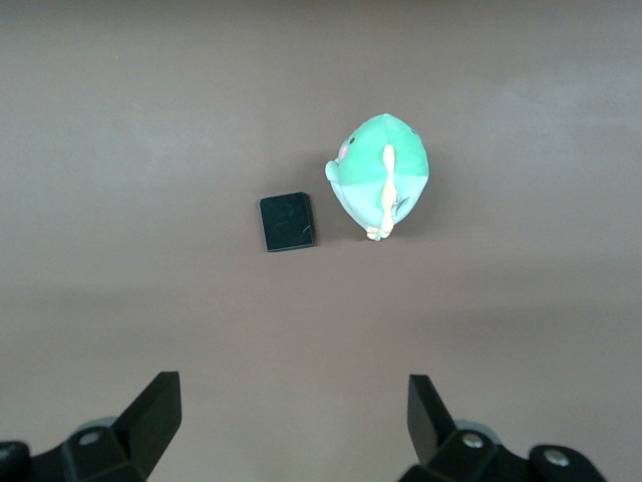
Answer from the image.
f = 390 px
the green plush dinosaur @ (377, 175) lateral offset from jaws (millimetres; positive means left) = -71
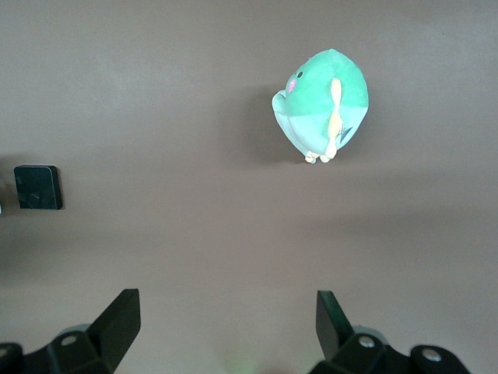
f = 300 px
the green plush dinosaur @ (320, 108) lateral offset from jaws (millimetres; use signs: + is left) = -95
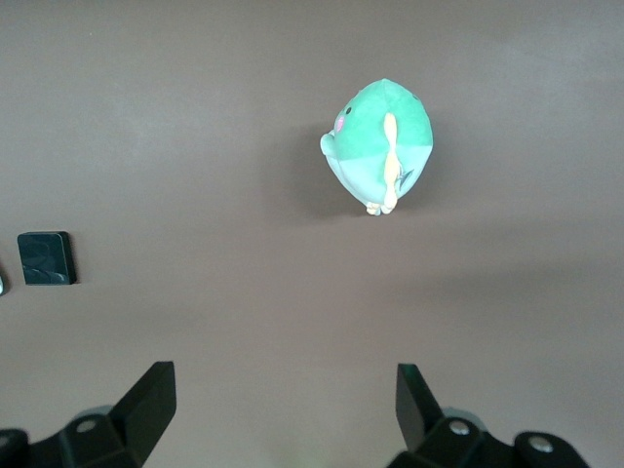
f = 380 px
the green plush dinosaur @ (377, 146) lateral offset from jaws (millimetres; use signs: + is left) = -75
